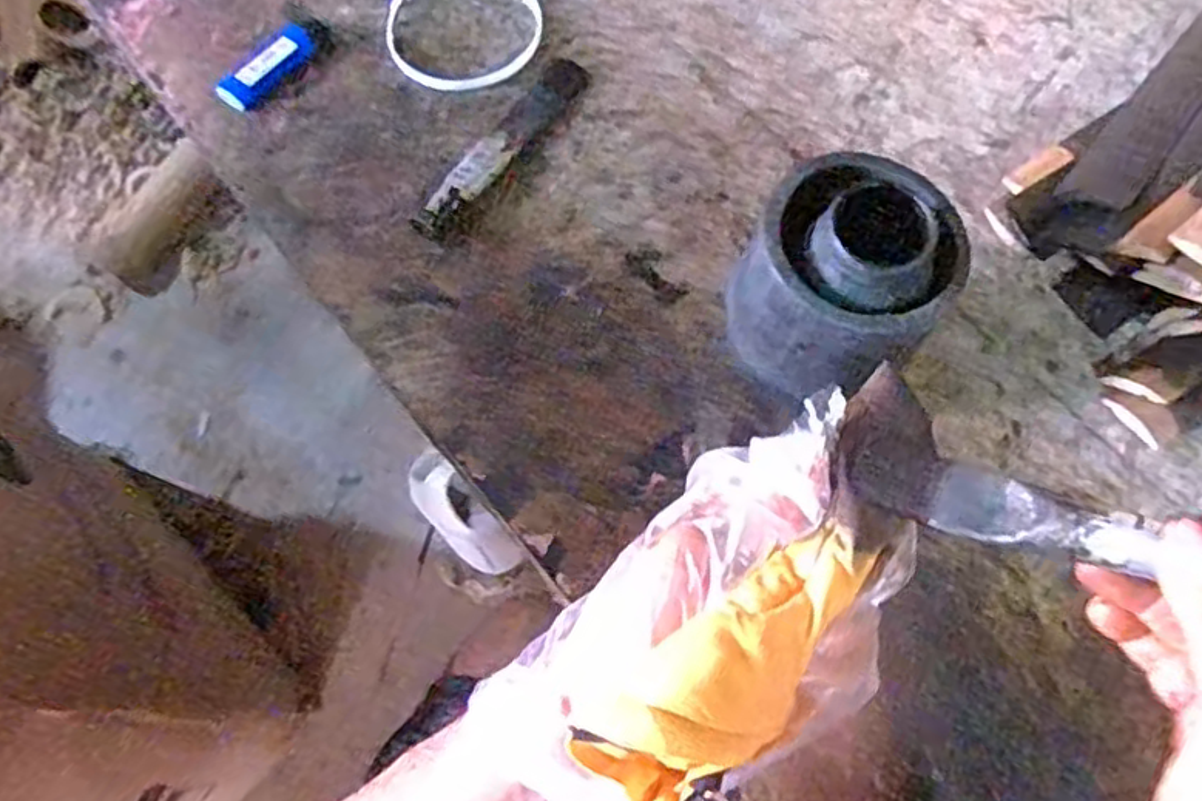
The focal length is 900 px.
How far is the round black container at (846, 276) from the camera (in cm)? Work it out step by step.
Edges: (849, 152), (849, 394)
Physical size across the view ≈ 12.6 cm
Size in pixels = 394 - 152 = 242 px
Distance from the camera = focal length · physical size / size in pixels = 900 · 12.6 / 242 = 46.9 cm
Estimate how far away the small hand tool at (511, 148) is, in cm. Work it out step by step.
Edges: (580, 66), (423, 235)
Physical size across the view ≈ 14.4 cm
Size in pixels = √((580 - 423)² + (235 - 66)²) = 231 px
Distance from the camera = focal length · physical size / size in pixels = 900 · 14.4 / 231 = 56.1 cm
